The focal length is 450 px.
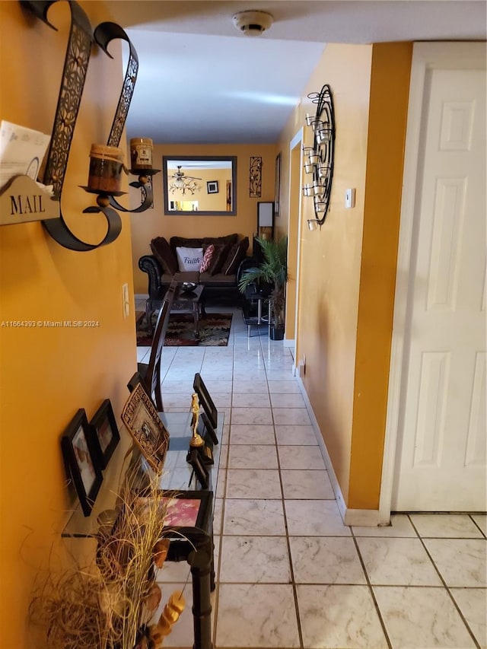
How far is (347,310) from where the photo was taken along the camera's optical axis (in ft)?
7.16

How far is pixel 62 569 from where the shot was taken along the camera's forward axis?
1.10 metres

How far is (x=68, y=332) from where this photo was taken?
4.01 feet

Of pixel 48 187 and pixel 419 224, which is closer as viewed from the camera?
pixel 48 187

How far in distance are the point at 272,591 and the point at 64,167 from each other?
5.38 ft

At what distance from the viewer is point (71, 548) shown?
3.78 feet

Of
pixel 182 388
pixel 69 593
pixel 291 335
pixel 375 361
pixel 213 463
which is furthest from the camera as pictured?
pixel 291 335

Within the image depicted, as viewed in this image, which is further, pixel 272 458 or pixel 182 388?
pixel 182 388

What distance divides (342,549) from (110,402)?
1.20 m

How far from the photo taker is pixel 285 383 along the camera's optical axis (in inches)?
152

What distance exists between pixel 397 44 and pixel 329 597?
6.96 feet

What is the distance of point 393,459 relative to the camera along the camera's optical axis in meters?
2.11

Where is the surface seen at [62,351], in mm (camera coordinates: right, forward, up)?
(-472, 1182, -72)

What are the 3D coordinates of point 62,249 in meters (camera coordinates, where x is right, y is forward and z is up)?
(-0.48, 1.19, 0.20)

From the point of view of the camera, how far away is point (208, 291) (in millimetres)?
6574

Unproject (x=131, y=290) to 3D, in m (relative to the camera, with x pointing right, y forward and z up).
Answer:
(-0.51, 2.07, 0.16)

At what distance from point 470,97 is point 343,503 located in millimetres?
1838

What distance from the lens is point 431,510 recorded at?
2193mm

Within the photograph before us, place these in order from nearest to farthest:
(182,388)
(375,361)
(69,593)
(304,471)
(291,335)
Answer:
1. (69,593)
2. (375,361)
3. (304,471)
4. (182,388)
5. (291,335)

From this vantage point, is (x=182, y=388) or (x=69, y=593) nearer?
(x=69, y=593)

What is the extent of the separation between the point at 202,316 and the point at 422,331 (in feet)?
14.6

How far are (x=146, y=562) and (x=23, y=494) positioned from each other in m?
0.31

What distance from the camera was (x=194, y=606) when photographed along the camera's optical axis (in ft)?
3.92
